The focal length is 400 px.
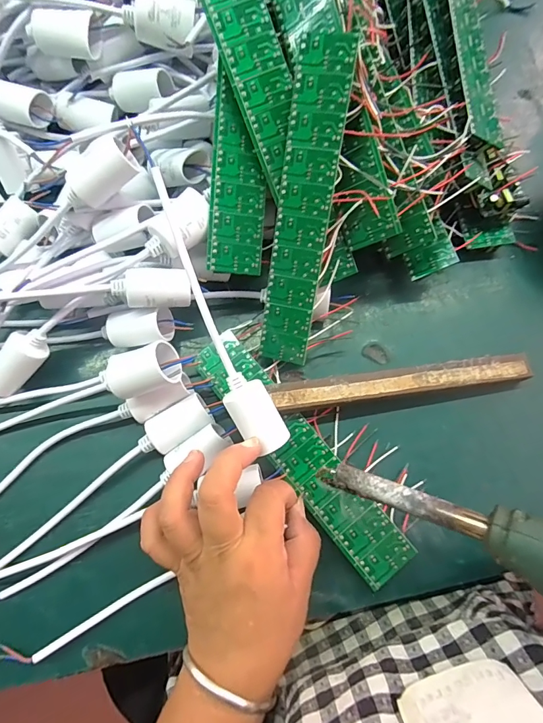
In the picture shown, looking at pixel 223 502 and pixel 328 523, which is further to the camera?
pixel 328 523

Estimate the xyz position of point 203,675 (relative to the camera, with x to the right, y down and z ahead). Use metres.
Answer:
(-0.038, 0.175, 0.224)

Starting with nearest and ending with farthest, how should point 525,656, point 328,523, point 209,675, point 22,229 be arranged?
1. point 525,656
2. point 209,675
3. point 328,523
4. point 22,229

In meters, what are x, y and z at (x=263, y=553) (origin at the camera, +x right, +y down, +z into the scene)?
(-0.005, 0.108, 0.226)

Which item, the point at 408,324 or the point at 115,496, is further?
the point at 408,324

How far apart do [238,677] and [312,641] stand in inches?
3.78

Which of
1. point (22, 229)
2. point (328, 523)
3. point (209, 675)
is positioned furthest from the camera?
point (22, 229)

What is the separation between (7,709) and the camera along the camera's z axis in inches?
37.66

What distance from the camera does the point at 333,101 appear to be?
0.812 feet

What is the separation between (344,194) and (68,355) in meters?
0.248

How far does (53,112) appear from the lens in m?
0.325

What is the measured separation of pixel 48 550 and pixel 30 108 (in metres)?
0.331

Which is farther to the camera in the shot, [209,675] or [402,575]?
[402,575]

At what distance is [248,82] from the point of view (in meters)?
0.263

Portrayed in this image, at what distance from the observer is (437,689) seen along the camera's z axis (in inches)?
7.46

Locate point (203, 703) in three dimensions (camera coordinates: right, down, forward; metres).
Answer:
(-0.037, 0.186, 0.219)

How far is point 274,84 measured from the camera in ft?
0.873

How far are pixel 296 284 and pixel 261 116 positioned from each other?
113mm

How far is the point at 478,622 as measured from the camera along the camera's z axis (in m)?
0.217

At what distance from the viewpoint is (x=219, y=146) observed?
277 millimetres

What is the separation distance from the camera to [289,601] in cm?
23.0

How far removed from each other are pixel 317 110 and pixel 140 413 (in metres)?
0.232

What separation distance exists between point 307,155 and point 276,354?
136 mm
